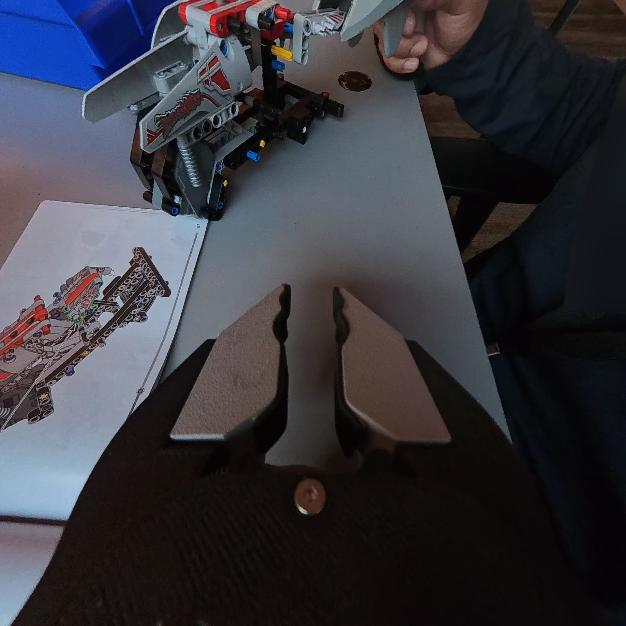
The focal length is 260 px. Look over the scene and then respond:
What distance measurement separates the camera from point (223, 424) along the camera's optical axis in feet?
0.218

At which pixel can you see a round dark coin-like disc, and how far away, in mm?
(354, 81), 276 mm

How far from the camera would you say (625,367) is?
0.143 m

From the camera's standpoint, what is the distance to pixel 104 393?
14.3cm

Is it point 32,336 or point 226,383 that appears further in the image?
point 32,336

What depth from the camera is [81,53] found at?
0.707ft

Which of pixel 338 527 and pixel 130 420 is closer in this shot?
pixel 338 527

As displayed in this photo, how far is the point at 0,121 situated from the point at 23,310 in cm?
20.3

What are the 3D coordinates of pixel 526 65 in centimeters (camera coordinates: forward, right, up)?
(25.6, 20.8, 24.2)

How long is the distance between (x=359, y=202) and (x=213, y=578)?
0.223 metres

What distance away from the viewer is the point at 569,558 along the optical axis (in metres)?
0.170

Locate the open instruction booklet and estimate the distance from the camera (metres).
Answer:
(84, 338), 0.158 metres

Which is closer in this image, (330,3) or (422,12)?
(330,3)

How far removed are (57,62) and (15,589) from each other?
36.6 cm

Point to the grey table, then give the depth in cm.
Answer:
(338,220), 20.5 cm

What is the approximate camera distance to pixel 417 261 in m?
0.193

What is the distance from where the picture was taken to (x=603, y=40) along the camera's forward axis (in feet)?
6.184

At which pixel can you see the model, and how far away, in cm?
[210,111], 14.8 cm

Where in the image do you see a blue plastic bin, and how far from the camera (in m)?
(51,40), 0.212 m

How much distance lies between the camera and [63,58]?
22.3 centimetres

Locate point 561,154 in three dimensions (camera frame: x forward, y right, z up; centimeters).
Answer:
(29.5, 28.0, 17.8)
